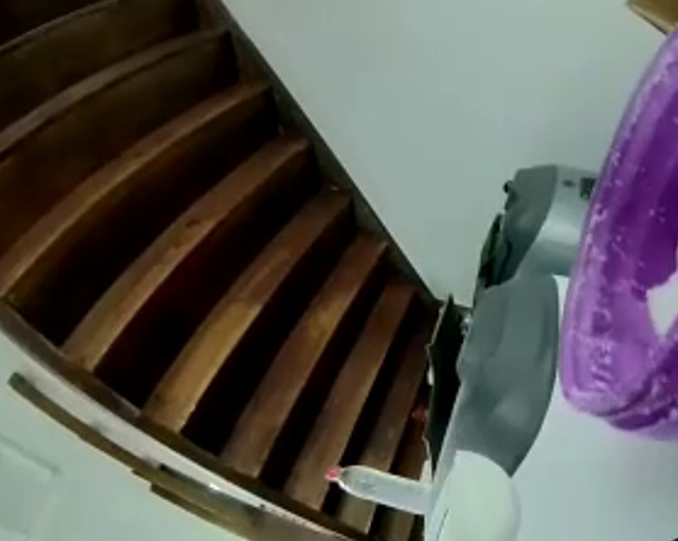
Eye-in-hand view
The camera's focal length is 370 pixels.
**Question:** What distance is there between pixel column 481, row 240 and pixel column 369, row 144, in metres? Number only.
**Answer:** 0.605

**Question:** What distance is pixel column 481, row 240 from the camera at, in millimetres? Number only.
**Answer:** 1538

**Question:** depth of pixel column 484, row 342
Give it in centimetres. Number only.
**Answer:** 46.2

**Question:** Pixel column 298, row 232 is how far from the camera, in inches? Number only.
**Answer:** 58.1

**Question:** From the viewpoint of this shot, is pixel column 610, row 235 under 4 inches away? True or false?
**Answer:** false

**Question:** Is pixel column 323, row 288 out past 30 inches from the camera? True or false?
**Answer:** true

